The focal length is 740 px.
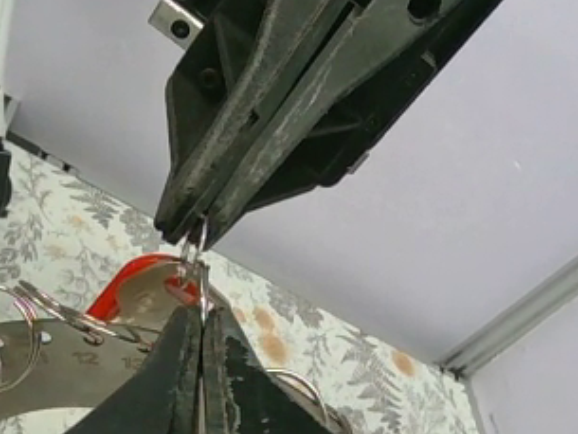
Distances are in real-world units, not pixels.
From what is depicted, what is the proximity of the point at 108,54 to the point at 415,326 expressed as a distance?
57.8cm

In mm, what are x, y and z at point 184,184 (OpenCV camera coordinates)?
(-23, -7, 158)

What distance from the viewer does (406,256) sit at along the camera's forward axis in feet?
3.279

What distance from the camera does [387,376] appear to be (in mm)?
947

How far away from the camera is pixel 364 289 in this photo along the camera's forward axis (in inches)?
40.62

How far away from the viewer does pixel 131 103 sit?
2.731 feet

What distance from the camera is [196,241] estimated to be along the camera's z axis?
158 millimetres

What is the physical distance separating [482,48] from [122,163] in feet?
1.400

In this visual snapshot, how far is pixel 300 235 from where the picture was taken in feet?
3.181

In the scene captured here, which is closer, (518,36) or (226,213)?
(226,213)

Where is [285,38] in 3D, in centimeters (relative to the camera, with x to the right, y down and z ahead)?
(-0.1, -4.0, 16.9)

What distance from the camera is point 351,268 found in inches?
39.70

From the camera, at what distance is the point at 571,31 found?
822 millimetres

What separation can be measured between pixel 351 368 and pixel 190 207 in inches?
30.57

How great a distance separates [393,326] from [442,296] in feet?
0.278

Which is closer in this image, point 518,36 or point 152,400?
point 152,400

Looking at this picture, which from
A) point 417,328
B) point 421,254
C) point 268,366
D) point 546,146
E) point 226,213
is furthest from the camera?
point 417,328

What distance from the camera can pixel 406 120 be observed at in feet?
2.871

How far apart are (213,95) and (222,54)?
14 millimetres

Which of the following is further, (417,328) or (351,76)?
(417,328)

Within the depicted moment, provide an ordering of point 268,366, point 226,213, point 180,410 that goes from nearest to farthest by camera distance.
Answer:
1. point 180,410
2. point 226,213
3. point 268,366

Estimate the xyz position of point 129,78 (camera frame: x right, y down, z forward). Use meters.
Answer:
(-0.178, -0.154, 0.815)

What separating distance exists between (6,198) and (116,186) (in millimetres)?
360
